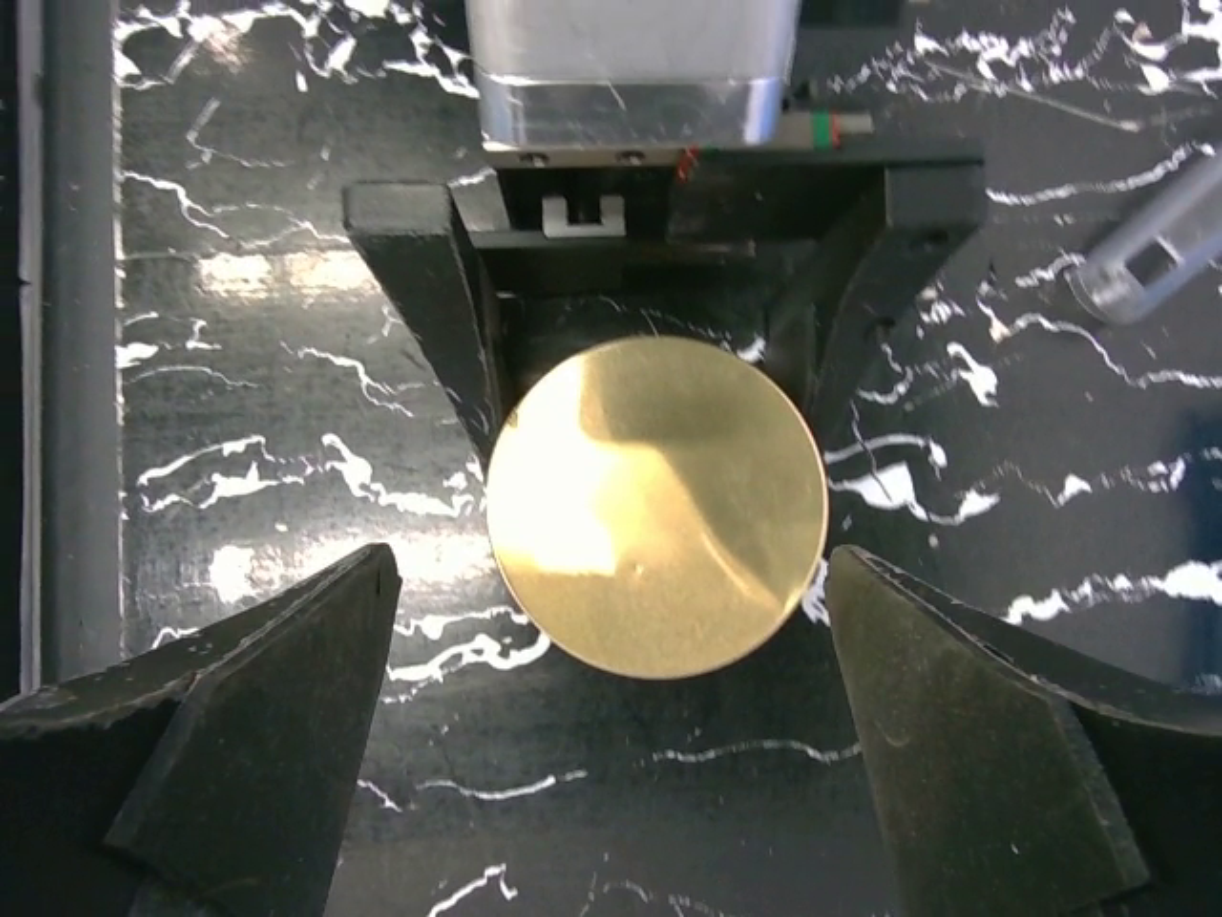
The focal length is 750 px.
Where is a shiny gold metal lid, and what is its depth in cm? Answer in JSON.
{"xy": [659, 486], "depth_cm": 17.8}
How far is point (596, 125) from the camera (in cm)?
9.8
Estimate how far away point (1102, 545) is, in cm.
24.6
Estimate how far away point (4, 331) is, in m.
0.25
